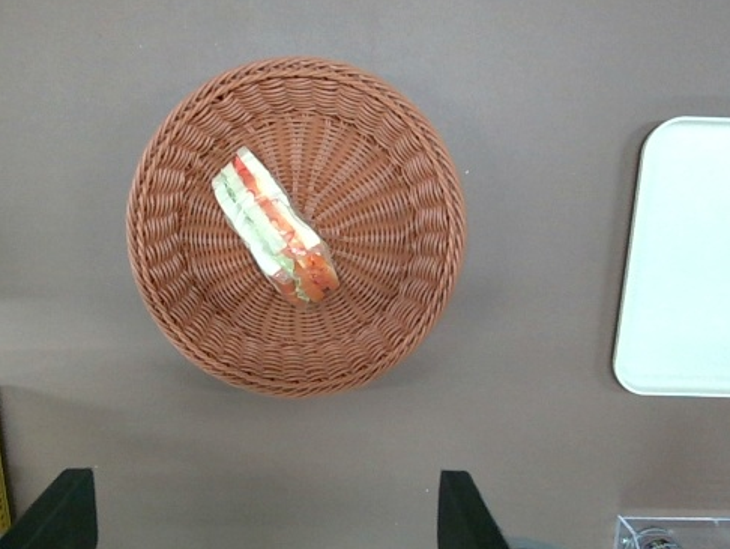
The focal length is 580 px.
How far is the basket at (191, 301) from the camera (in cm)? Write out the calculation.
Real span ≈ 29.1 cm
Edge pixels: (159, 326), (431, 127)
Apparent span = √((431 − 159)² + (326 − 127)²) = 337 px
Distance = focal length × real span / apparent span = 580 × 29.1 / 337 = 50.1 cm
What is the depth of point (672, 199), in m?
0.541
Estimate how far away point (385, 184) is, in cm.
53.4
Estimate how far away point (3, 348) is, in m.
0.588
